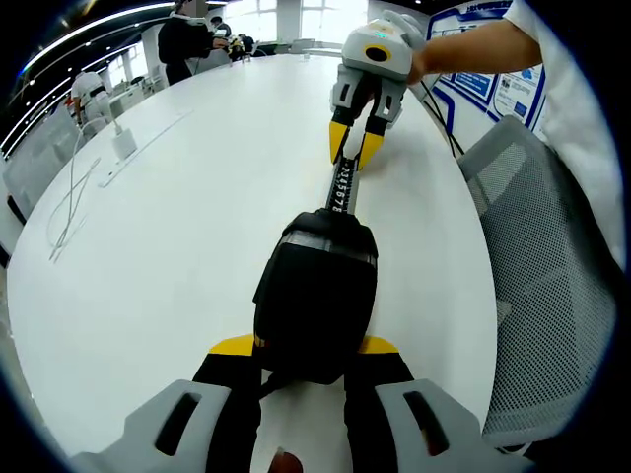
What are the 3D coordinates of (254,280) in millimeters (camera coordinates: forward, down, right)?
(157, 31, -43)

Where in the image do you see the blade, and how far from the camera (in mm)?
(341, 187), 210 mm

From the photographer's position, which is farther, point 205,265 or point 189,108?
point 189,108

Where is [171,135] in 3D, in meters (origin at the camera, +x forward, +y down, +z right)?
(0.302, -0.204, -0.272)

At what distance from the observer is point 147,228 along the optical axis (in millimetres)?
177

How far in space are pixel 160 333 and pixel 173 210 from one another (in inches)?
5.22

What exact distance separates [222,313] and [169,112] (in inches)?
22.64

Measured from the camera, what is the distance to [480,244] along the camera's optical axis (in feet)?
0.62

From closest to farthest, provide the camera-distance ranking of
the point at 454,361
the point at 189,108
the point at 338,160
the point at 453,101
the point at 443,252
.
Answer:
the point at 454,361 → the point at 443,252 → the point at 338,160 → the point at 189,108 → the point at 453,101

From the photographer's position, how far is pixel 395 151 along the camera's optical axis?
0.924 ft

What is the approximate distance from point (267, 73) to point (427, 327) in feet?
2.99

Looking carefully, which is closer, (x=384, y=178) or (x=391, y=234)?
(x=391, y=234)

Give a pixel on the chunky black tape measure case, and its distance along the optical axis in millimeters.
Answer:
(315, 296), 67 millimeters

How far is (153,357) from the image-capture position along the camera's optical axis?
10.9 cm

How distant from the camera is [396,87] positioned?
0.614 feet

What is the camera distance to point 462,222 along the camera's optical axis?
8.17 inches

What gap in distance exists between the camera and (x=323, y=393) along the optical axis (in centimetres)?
11.1

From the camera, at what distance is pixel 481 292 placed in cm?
15.5

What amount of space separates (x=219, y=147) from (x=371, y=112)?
0.21 m
